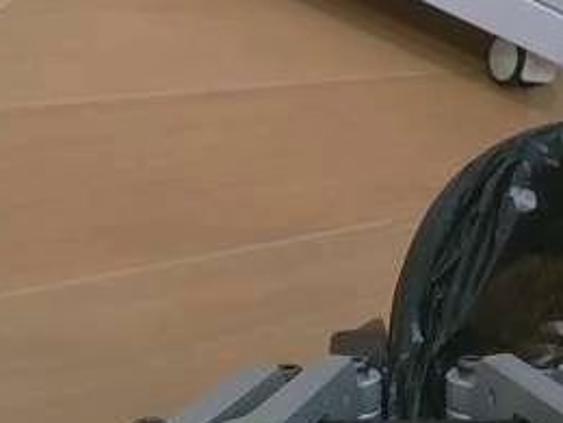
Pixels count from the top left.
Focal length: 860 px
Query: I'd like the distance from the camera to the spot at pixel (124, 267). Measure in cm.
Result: 50.3 cm.
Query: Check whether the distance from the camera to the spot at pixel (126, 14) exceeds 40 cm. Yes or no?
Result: Yes.
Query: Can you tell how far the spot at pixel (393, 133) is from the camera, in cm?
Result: 65.4 cm.
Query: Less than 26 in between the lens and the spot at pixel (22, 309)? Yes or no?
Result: Yes.
